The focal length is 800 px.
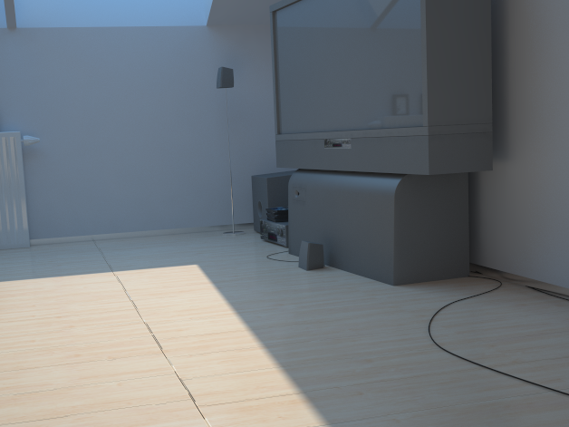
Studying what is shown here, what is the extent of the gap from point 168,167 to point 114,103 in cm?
59

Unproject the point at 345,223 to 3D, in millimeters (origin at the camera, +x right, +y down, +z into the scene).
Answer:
(301, 50, 3982)

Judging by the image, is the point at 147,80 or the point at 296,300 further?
the point at 147,80

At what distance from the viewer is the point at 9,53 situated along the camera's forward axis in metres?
5.48

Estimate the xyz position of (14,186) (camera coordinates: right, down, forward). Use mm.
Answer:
(-1844, -186, 5443)

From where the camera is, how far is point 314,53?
14.1 ft

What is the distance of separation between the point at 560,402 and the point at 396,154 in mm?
1731

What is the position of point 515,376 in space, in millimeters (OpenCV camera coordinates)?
(631, 445, 2202)

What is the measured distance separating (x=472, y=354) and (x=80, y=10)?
4.24 metres

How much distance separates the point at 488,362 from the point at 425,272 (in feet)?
4.23

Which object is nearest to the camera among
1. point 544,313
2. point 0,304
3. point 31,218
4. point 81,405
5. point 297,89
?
point 81,405

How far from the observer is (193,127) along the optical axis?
590cm

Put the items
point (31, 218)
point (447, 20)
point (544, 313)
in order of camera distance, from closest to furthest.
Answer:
point (544, 313) → point (447, 20) → point (31, 218)

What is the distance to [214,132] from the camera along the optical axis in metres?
5.95

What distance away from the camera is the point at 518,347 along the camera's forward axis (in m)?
2.49

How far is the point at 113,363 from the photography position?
248 cm

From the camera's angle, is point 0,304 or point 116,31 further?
point 116,31

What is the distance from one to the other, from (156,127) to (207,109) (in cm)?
40

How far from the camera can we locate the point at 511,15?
341 cm

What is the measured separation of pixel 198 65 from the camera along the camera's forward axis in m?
5.88

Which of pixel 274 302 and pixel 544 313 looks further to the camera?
pixel 274 302

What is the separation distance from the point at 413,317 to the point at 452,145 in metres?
0.81

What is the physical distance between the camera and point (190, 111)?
5.89 m
